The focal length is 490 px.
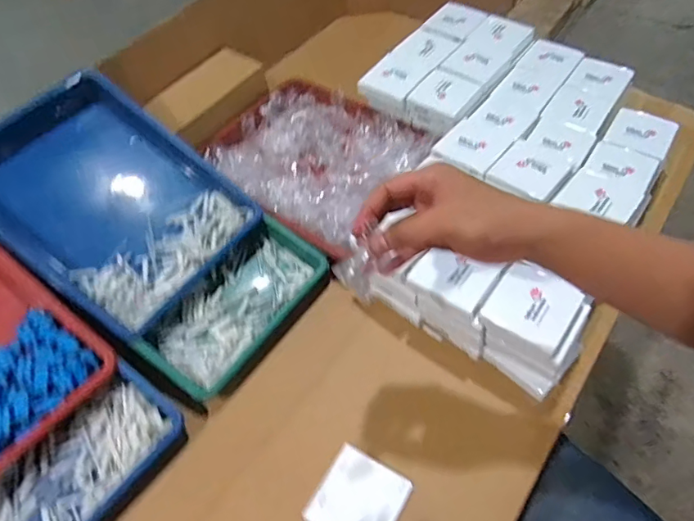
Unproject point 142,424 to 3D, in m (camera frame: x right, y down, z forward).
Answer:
(-0.230, 0.186, 0.578)

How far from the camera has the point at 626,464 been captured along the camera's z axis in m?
1.170

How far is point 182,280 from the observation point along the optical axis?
65.3 cm

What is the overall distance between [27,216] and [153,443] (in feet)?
1.054

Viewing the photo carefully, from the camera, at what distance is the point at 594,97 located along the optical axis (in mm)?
709

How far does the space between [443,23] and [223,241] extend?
0.522m

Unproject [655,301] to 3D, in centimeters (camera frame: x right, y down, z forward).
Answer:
(24.5, 3.2, 37.3)

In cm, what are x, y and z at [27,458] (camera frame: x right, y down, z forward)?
(-34.7, 21.6, 56.5)

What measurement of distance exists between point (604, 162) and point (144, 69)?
0.717 meters

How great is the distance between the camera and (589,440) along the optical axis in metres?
1.271

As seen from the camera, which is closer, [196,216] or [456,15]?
[196,216]

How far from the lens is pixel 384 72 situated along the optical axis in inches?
30.50

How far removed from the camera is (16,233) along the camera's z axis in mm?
622

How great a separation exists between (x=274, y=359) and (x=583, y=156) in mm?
493

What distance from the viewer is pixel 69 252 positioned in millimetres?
636

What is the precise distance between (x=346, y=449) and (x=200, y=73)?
620 millimetres

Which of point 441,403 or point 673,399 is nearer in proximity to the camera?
point 441,403

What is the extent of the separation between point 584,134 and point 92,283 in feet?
2.237

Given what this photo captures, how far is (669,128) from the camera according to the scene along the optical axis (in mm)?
663

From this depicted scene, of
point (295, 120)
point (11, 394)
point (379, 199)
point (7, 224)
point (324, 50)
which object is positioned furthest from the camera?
point (324, 50)

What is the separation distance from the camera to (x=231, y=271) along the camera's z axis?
68.6 cm

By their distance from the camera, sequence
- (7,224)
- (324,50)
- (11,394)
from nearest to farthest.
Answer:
(11,394), (7,224), (324,50)

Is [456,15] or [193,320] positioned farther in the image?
[456,15]
